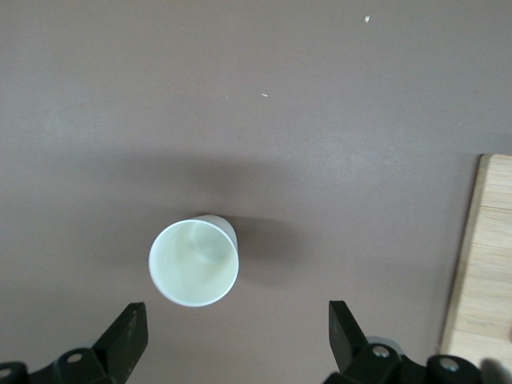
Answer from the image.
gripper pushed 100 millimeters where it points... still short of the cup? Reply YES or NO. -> YES.
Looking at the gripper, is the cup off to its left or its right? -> left
